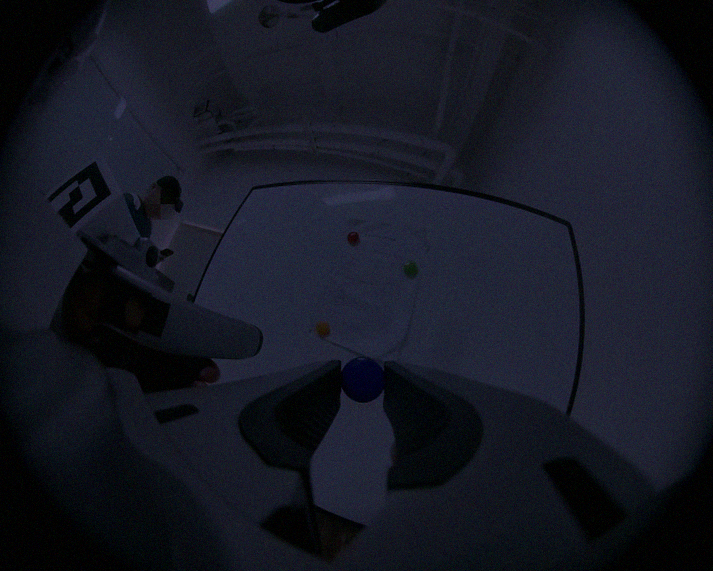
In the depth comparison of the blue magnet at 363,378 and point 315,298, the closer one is the blue magnet at 363,378.
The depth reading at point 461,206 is 36.6 centimetres.
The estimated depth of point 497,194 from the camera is 100.8 centimetres.
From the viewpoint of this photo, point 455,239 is 34.4 centimetres away.
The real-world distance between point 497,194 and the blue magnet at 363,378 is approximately 158.0 centimetres.
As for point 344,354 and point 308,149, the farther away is point 308,149.
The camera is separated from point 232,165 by 174.5 centimetres.
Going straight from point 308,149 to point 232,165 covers 133.7 centimetres.
